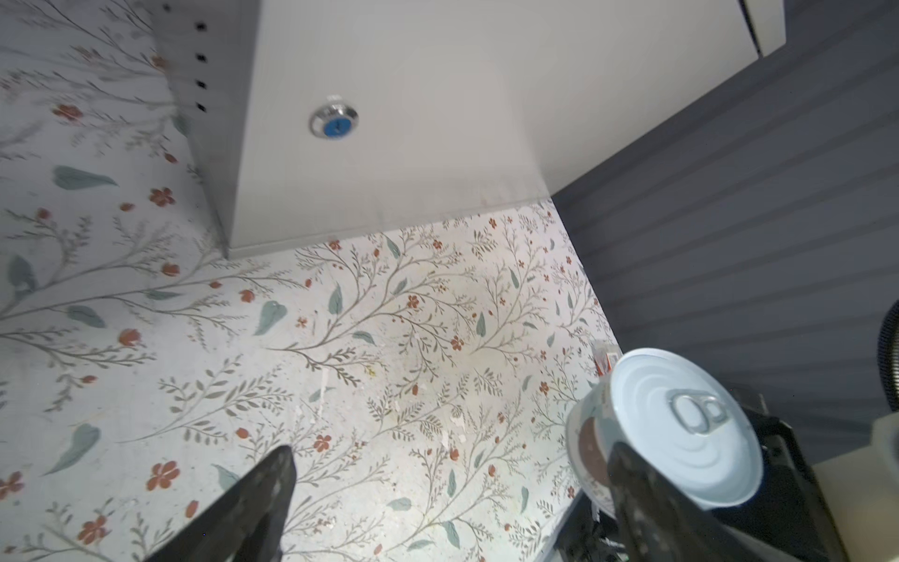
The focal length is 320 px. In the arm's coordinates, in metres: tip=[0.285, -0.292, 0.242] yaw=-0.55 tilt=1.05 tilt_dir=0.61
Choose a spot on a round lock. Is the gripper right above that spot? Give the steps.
Round lock: at (335, 120)
Spot straight below the gripper: (289, 453)
Gap right in the image ≈ -0.043 m (measured parallel to the ground, though from here the point appears right of the landing spot)
Gap up in the image ≈ 0.151 m
Image right, in the arm's axes = (cos(yaw), sin(yaw)) = (cos(-0.55), sin(-0.55)) = (0.853, -0.523)
Image up, in the arm's axes = (-sin(yaw), cos(yaw)) = (0.523, 0.853)
Move = gap right * image right + gap up * image up = -0.043 * (0.853, -0.523) + 0.151 * (0.523, 0.853) = (0.042, 0.151) m
Target = tip + move = (0.285, -0.292) + (0.042, 0.151) = (0.327, -0.141) m
Distance to move = sqrt(0.042^2 + 0.151^2) = 0.157 m
Lined up (within 0.02 m)? 0.157 >= 0.02, so no
